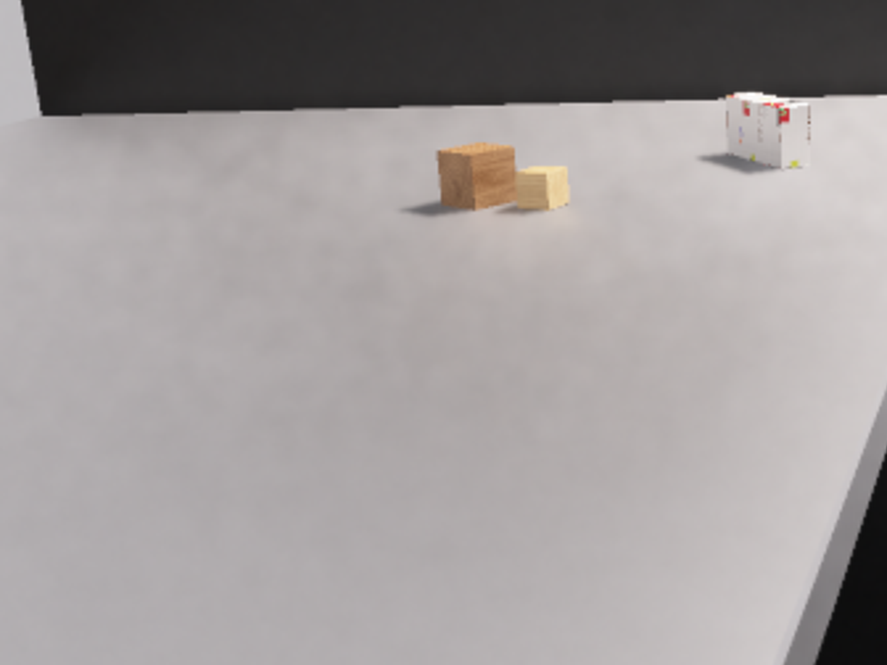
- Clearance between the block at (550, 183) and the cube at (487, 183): 0.6 inches
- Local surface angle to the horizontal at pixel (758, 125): 90 deg
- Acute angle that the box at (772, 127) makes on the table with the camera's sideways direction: 74 deg
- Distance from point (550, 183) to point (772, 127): 7.3 inches
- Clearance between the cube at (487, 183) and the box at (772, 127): 7.4 inches
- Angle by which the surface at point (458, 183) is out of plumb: 0 deg
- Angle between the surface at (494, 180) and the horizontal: 90 deg
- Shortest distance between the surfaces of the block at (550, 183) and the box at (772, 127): 6.5 inches
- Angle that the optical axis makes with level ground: 15 deg
